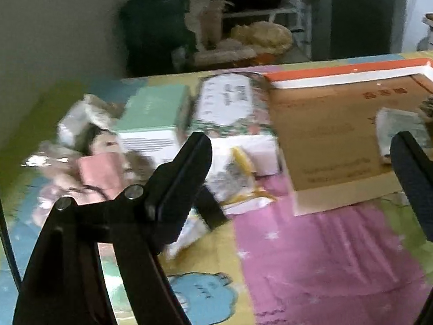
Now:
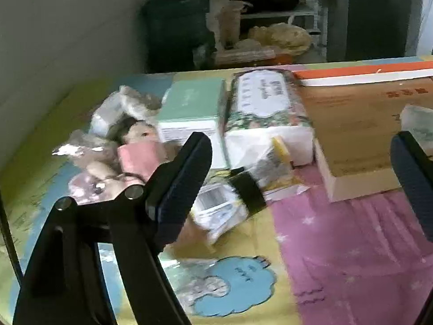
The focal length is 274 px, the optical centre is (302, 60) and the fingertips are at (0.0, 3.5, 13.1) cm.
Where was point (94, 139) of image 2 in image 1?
[61, 150]
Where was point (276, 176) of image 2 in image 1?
[236, 190]
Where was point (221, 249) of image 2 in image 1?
[180, 265]
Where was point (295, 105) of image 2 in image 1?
[258, 112]
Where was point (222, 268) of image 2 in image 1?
[182, 284]
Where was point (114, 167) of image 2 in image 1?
[78, 179]
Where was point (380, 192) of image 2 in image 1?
[350, 205]
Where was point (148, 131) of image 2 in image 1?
[112, 140]
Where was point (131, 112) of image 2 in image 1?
[95, 122]
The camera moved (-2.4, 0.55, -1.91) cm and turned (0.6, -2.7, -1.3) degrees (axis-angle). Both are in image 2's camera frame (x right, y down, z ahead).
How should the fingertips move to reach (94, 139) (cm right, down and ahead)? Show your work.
Match in image 1: (61, 150)
Lens distortion: too large to triangulate
Estimated depth ≈ 21.1 cm
Right of the camera ≈ -21.3 cm
Down from the camera ≈ 8.1 cm
Offset = (right, down, depth) - fingertips = (-21.3, 8.1, 21.1) - (0.0, 3.5, 13.1) = (-21.3, 4.6, 8.0) cm
If I closed now, would that point be between the fingertips? no
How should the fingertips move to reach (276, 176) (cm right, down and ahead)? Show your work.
Match in image 1: (236, 190)
Lens distortion: too large to triangulate
Estimated depth ≈ 22.0 cm
Right of the camera ≈ -2.2 cm
Down from the camera ≈ 10.0 cm
Offset = (right, down, depth) - fingertips = (-2.2, 10.0, 22.0) - (0.0, 3.5, 13.1) = (-2.2, 6.5, 8.9) cm
If I closed now, would that point be between the fingertips? no
